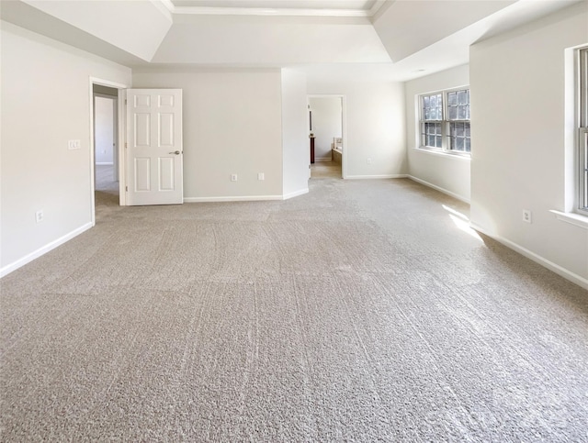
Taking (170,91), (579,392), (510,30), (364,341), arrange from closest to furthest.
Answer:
1. (579,392)
2. (364,341)
3. (510,30)
4. (170,91)

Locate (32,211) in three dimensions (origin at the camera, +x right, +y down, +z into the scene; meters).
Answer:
(-2.58, -0.10, 4.04)

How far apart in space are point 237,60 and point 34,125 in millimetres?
3107

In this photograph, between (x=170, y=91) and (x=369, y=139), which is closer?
(x=170, y=91)

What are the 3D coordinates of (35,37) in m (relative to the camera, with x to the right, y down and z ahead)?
(-2.53, -1.81, 4.01)

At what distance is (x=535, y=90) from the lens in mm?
3684

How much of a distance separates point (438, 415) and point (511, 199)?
3102mm

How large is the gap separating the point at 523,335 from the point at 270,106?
5460 millimetres

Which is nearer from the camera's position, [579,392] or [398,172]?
[579,392]

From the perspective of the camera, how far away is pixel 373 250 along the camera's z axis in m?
4.17

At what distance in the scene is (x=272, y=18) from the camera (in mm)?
5371

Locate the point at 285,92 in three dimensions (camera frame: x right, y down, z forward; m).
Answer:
(-0.15, -2.21, 6.99)

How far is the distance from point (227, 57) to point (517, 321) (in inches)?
205

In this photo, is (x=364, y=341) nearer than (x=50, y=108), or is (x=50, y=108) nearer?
(x=364, y=341)

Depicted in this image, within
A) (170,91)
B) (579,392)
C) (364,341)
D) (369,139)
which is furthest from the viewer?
(369,139)

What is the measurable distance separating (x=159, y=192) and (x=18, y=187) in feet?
9.91

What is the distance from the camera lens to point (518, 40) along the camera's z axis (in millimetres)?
3867

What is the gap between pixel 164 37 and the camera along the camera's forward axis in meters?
5.54

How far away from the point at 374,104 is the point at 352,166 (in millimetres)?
1501

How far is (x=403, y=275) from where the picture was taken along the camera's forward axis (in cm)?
346

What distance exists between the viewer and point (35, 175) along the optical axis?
408 cm

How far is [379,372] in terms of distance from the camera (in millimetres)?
2080

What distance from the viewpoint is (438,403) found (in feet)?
6.02
